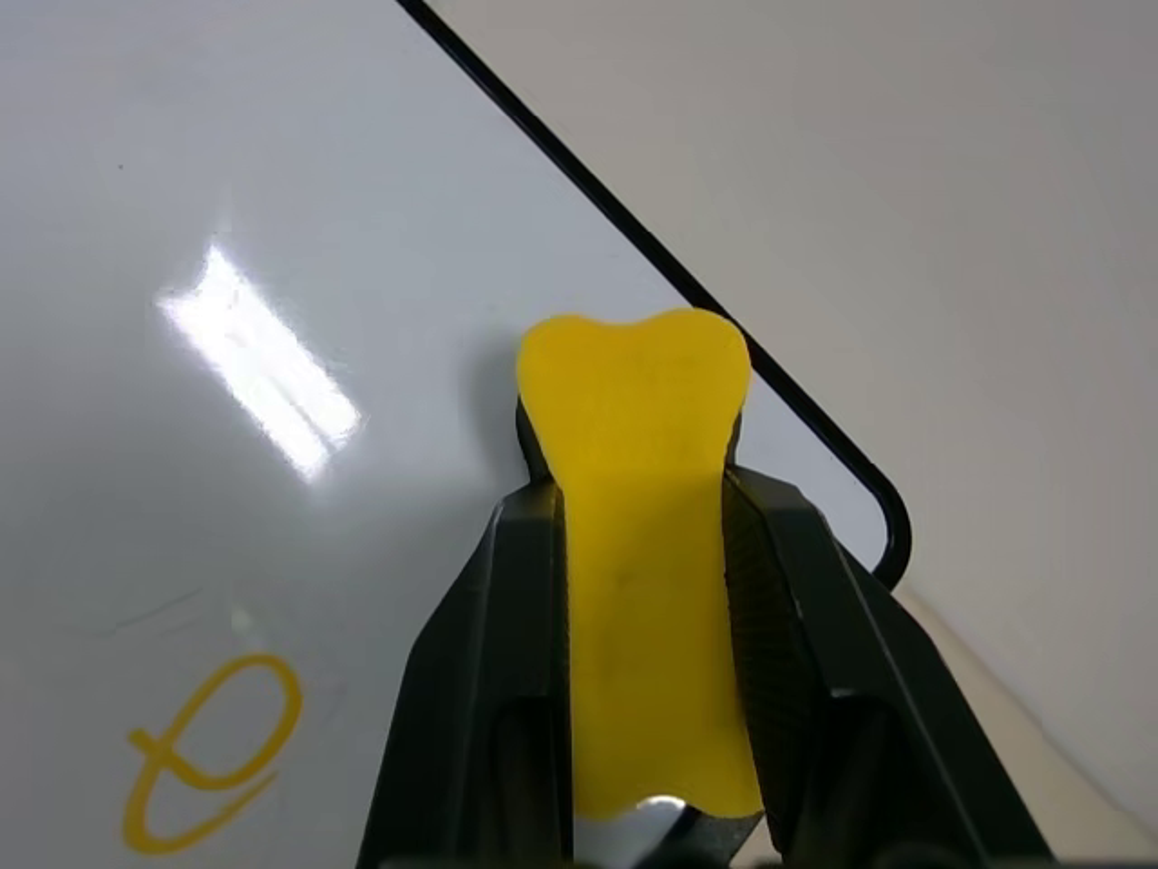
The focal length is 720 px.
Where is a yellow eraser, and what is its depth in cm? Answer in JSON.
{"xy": [634, 406], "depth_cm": 10.0}
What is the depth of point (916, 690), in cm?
6.2
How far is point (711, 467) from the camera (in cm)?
9.8
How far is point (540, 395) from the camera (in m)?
0.100
